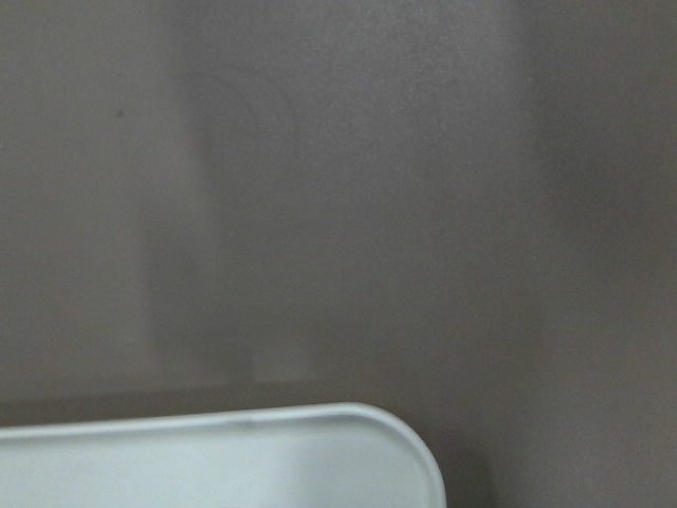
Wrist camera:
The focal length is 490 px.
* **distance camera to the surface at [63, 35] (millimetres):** 206
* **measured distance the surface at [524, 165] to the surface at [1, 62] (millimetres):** 223
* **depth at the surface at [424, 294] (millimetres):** 190
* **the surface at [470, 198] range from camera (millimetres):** 187
